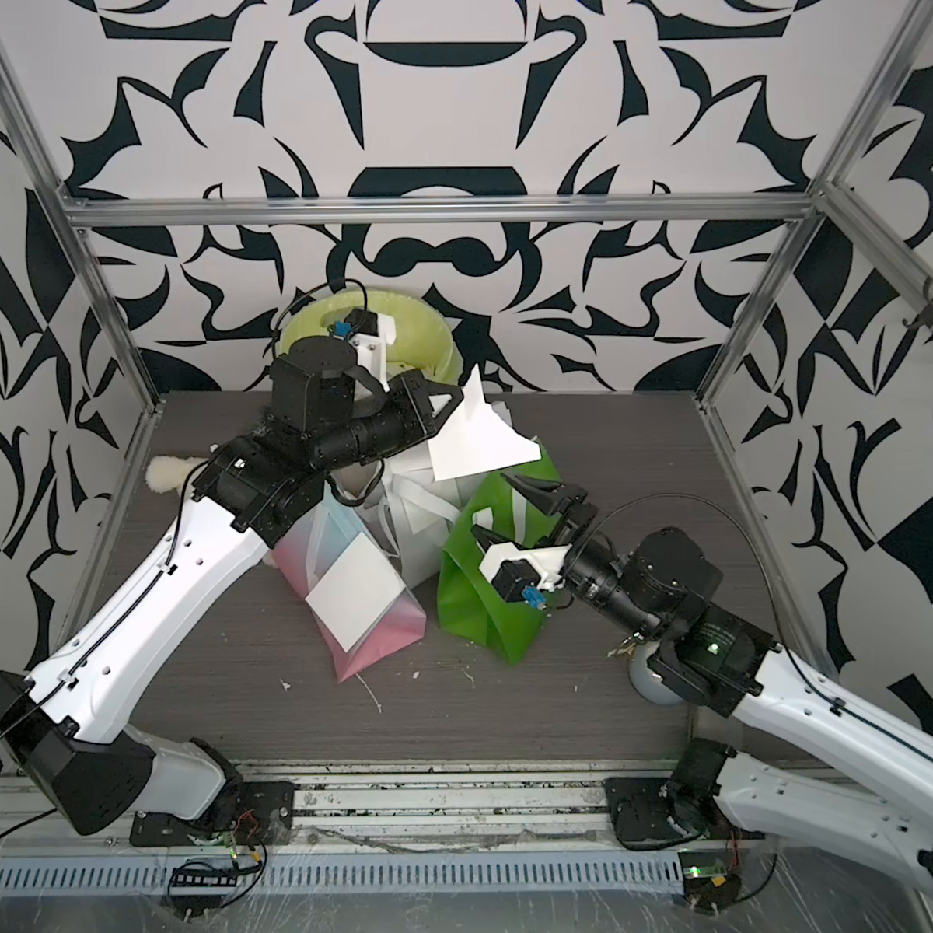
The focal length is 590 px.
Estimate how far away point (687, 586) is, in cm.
48.2
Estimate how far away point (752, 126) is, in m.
0.884
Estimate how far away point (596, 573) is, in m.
0.563
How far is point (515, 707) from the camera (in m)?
0.838
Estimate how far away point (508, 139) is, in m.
0.895
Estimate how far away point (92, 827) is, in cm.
43.0
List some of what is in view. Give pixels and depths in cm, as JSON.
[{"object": "aluminium frame", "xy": [567, 795], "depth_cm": 76.7}, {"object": "white receipt on pink bag", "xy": [354, 592], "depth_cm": 78.3}]
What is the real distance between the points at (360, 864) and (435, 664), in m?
0.266
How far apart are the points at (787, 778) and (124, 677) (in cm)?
63.9
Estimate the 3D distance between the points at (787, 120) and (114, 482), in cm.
130.3
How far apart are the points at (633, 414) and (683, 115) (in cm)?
58.4
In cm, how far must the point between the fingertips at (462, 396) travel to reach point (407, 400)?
10.6
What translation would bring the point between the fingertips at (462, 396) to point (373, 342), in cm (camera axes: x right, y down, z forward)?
-9.4, -4.9, -5.0
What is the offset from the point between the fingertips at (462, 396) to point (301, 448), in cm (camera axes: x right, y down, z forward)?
-14.9, 5.9, -15.4
